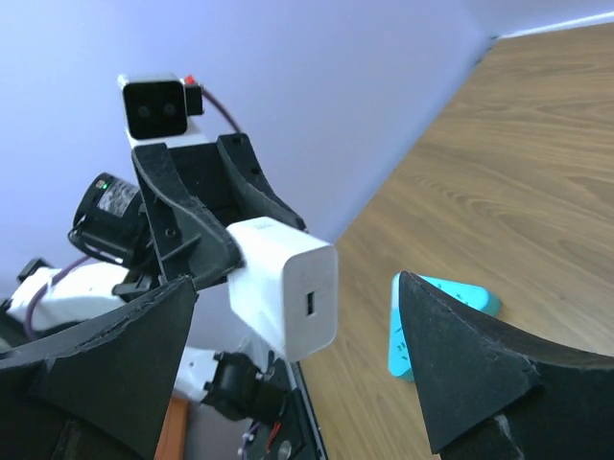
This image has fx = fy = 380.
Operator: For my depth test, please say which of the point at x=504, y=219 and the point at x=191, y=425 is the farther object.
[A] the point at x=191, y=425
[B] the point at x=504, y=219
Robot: A
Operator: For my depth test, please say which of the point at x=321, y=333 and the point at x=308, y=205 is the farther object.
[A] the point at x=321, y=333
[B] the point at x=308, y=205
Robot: B
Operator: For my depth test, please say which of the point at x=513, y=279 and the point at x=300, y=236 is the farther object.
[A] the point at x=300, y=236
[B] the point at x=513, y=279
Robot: B
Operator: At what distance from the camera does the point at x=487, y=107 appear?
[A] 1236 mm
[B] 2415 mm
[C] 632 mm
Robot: C
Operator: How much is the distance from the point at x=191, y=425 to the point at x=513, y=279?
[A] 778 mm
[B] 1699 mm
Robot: A
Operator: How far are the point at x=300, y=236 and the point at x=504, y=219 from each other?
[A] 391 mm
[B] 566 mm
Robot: A
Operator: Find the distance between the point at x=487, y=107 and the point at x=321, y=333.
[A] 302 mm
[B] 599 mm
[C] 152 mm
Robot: B
